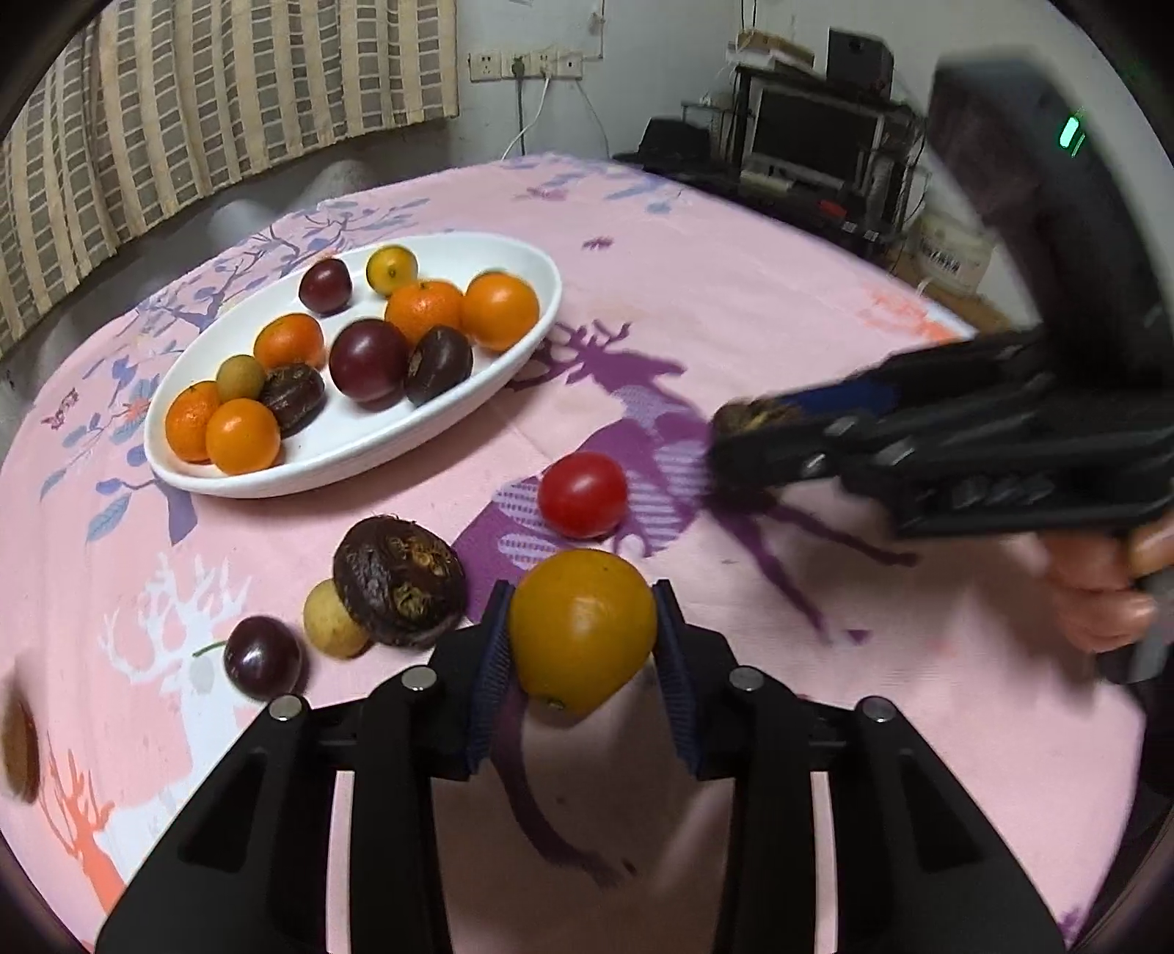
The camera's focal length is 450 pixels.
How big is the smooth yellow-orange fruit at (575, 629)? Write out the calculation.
True size ≈ 3.9 cm
Opposite edges: (521, 684), (636, 569)
Size in the image = √((636 − 521)² + (684 − 569)²) = 163 px
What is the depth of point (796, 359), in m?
0.238
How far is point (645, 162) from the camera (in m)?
1.008
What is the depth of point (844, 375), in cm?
23.2
